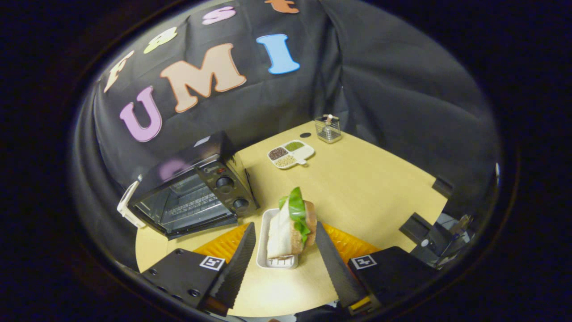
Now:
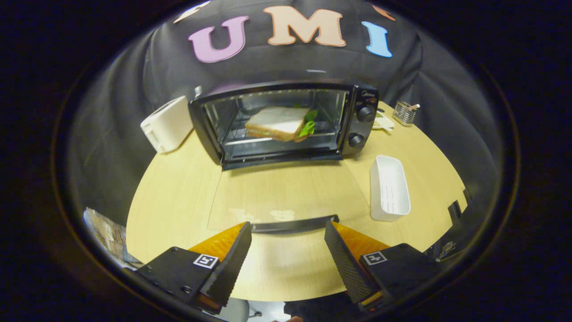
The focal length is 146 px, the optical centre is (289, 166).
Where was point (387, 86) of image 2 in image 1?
[310, 102]
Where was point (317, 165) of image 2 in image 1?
[222, 229]
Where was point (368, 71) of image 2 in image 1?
[280, 98]
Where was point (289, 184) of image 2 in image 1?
hidden
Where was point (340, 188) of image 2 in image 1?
hidden
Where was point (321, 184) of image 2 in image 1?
hidden
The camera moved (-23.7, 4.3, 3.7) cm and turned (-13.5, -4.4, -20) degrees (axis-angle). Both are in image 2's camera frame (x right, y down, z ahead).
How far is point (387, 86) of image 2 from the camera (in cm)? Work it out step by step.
In image 1: (310, 102)
Lens distortion: too large to triangulate
Depth by eye ≈ 56.7 cm
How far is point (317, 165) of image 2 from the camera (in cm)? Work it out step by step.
In image 1: (222, 229)
Lens distortion: too large to triangulate
Depth by eye ≈ 30.6 cm
